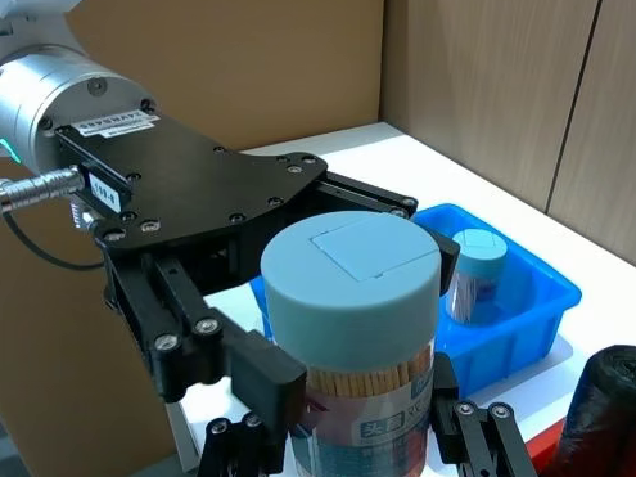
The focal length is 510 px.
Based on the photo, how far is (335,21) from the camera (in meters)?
0.773

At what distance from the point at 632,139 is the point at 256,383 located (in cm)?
55.4

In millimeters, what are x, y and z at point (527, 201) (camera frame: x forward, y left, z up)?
(676, -287, 51)

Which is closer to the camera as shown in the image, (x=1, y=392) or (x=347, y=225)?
(x=347, y=225)

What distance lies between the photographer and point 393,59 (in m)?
0.833

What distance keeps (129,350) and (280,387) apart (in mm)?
855

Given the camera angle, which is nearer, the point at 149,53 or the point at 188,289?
the point at 188,289

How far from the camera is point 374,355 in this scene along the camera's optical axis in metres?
0.120

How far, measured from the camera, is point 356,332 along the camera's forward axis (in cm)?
11.6

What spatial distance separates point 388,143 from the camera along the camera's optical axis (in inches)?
32.95

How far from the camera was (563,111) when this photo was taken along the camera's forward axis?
586mm

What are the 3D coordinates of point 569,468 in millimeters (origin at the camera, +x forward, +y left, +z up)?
(258, -130, -119)

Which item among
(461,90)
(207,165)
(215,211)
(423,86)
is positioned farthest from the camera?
(423,86)

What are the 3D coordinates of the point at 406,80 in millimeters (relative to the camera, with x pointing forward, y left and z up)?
(825, -148, 263)

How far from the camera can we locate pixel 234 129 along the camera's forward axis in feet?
2.582

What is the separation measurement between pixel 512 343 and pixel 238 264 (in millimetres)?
312

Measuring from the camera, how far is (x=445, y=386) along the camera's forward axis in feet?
0.482

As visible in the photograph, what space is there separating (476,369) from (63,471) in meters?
0.890

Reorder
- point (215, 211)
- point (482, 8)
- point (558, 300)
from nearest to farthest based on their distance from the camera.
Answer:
point (215, 211), point (558, 300), point (482, 8)

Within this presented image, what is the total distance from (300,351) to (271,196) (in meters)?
0.064

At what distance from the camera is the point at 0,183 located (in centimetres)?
17.7

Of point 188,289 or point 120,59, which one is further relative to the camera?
point 120,59

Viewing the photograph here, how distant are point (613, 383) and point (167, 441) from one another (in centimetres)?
102.0
